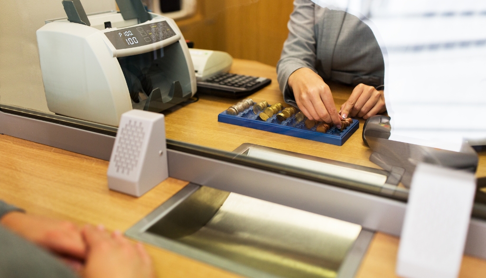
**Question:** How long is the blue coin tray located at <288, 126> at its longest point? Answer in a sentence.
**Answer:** It's about 9.6 inches long.

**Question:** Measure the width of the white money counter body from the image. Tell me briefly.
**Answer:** Probably around 11.2 inches.

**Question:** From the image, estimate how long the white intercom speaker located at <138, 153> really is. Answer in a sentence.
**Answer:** It's 5.4 inches long.

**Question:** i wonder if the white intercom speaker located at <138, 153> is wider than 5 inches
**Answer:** Nope.

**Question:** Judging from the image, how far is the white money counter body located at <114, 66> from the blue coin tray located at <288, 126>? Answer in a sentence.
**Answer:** I'd say 13.2 inches.

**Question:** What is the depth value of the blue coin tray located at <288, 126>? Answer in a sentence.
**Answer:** The camera is 40.3 inches from the blue coin tray located at <288, 126>.

